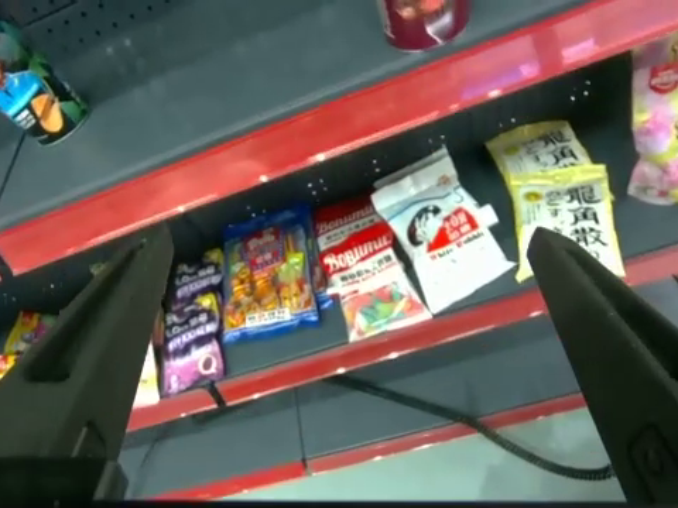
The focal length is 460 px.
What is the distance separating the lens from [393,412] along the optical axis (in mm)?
1019

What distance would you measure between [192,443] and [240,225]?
0.599 meters

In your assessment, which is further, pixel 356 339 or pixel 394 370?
pixel 394 370

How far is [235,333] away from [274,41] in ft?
1.499

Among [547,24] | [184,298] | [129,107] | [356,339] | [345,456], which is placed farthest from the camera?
[345,456]

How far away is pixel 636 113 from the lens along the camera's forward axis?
1.985ft

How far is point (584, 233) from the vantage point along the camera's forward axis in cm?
66.8

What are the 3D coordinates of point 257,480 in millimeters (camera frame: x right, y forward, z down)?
(-187, 1046, 518)

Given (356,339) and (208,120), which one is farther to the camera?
(356,339)

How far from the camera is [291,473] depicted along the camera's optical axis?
1037mm

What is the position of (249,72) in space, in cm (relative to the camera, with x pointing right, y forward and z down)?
(-8.1, 41.8, -16.2)

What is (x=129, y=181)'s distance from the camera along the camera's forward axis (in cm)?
37.6

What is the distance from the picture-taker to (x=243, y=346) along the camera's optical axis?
0.747 m

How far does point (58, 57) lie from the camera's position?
1.898 ft

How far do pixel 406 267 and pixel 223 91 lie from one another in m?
0.419

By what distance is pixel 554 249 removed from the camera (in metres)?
0.117

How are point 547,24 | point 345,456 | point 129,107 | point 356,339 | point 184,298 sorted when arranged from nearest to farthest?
point 547,24 < point 129,107 < point 356,339 < point 184,298 < point 345,456

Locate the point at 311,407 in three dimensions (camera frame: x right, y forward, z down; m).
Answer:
(-0.066, 1.074, 0.357)

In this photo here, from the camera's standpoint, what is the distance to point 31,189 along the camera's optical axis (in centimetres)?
42.3

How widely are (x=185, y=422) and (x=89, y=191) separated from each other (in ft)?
2.963

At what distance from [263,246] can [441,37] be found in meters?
0.525

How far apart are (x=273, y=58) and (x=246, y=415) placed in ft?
2.967
